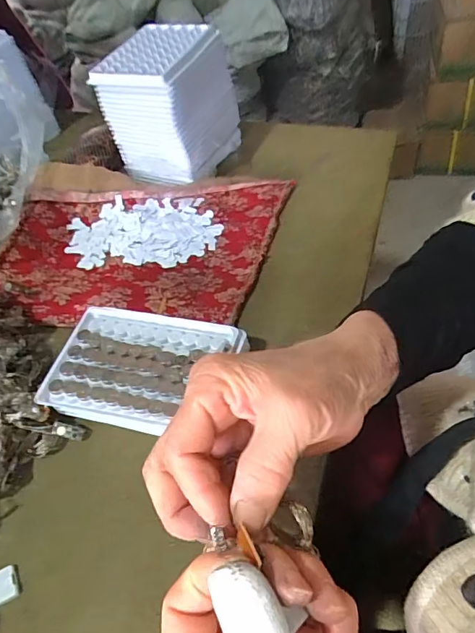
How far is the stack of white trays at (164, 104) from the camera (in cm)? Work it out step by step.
Edge pixels: (164, 24), (164, 184)
Real size ≈ 18.1 cm
Size in the image = 184 - 24 = 160 px
Focal length ≈ 460 px
Depth = focal length · real size / size in the image = 460 · 18.1 / 160 = 52.0 cm
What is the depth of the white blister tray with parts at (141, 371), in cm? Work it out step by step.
Edge pixels: (35, 399), (246, 335)
Real size ≈ 16.8 cm
Size in the image = √((246 - 35)² + (399 - 335)²) = 220 px
Depth = focal length · real size / size in the image = 460 · 16.8 / 220 = 35.1 cm
